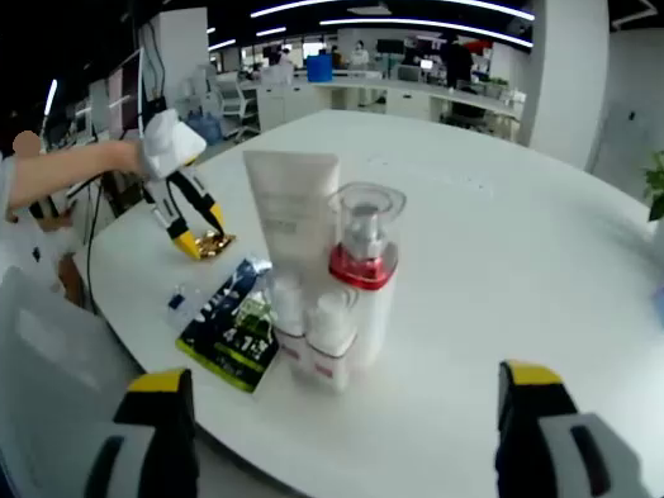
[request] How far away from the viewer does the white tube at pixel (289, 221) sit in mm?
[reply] Approx. 160 millimeters.
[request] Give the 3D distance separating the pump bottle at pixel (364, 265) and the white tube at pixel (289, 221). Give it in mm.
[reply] Approx. 52 millimeters.
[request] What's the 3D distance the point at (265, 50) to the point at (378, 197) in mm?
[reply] Approx. 6008 millimeters.
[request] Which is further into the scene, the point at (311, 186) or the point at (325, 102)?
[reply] The point at (325, 102).
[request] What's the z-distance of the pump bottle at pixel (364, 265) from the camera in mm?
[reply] Approx. 150 millimeters.
